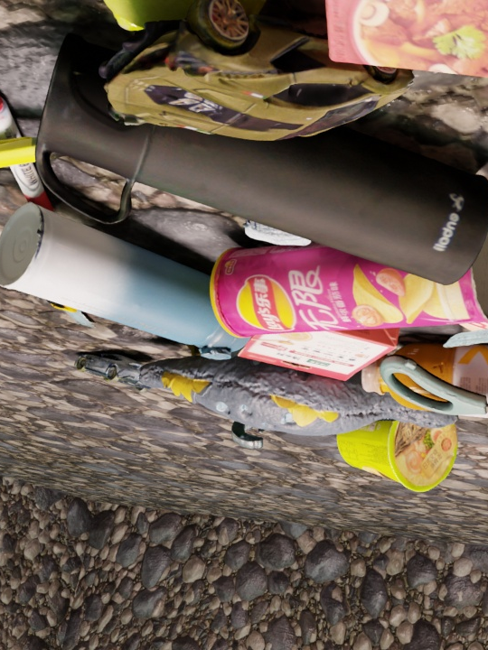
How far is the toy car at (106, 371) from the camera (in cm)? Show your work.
Edges: (76, 368), (146, 387)
Real size ≈ 9.0 cm
Apparent size = sqrt((146 - 76)^2 + (387 - 368)^2) = 73 px
Focal length ≈ 830 px
Depth = focal length * real size / apparent size = 830 * 9.0 / 73 = 102.3 cm
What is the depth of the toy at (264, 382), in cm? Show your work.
Edges: (139, 366), (441, 426)
Real size ≈ 32.3 cm
Apparent size = sqrt((441 - 139)^2 + (426 - 366)^2) = 308 px
Depth = focal length * real size / apparent size = 830 * 32.3 / 308 = 87.0 cm
